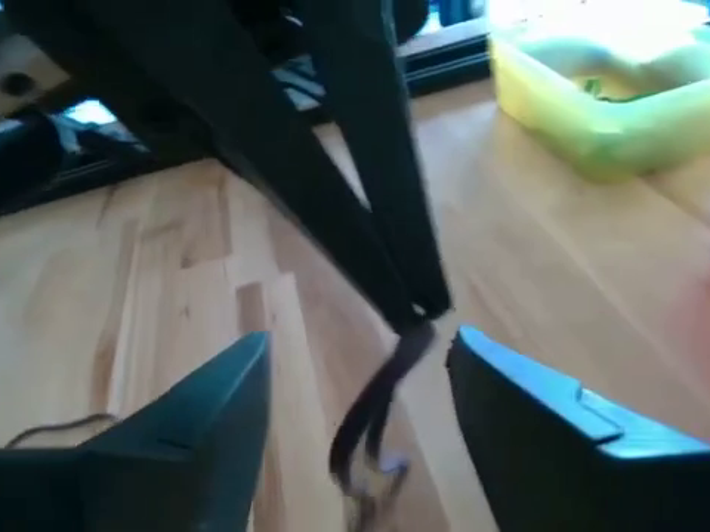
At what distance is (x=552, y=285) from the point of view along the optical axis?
12.08 inches

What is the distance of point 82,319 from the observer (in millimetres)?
350

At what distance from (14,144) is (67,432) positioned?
22.3 centimetres

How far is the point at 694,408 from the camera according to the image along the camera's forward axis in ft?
0.780

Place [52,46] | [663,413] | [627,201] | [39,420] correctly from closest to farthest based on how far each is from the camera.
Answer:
[52,46] < [663,413] < [39,420] < [627,201]

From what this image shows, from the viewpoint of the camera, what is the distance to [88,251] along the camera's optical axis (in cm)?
41.7

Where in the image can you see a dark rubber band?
[369,414]

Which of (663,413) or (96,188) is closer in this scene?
(663,413)

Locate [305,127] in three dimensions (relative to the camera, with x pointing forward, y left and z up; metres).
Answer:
(0.069, 0.007, 0.020)

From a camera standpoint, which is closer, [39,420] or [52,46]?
[52,46]

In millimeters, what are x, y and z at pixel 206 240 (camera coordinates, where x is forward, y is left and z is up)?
(399, 126, 22)

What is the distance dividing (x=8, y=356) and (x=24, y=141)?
28.9 centimetres

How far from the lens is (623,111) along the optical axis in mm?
329

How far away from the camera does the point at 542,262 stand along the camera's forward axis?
0.322 meters

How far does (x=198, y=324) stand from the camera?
327 millimetres

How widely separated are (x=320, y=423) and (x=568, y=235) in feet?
0.688

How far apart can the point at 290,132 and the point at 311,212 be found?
12 mm

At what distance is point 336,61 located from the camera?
0.069 meters
